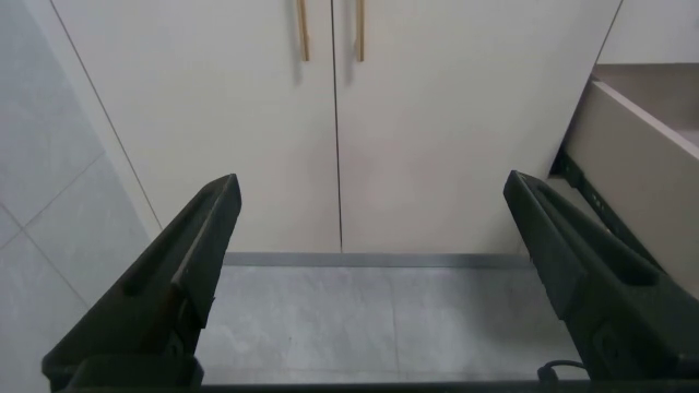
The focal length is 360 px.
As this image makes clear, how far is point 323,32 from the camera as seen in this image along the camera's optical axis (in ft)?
1.750

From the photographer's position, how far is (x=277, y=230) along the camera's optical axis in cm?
82.4

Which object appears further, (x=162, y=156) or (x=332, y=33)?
(x=162, y=156)

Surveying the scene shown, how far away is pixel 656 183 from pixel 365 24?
0.468 metres

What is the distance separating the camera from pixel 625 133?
0.525 m

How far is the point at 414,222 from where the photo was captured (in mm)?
807

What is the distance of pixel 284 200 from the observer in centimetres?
75.9

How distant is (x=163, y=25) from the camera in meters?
0.524

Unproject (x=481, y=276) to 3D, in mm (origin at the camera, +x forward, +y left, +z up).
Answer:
(952, -355, -207)

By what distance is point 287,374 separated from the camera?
2.528 feet

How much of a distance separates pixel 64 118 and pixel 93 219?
18.4 cm

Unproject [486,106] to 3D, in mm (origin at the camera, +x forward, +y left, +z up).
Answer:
(614, -239, 164)

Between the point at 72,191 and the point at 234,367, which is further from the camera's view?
the point at 234,367

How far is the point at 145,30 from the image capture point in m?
0.527

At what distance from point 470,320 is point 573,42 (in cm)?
63.3

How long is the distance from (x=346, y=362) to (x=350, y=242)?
0.894 feet

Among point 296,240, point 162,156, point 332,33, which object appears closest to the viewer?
point 332,33

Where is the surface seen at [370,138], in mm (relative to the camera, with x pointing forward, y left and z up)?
(658, -39, 116)

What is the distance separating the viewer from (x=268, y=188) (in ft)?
2.418

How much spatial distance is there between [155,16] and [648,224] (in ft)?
2.554

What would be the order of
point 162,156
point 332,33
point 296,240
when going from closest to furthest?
point 332,33 < point 162,156 < point 296,240

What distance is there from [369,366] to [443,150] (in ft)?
1.645

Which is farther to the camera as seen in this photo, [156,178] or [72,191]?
[156,178]
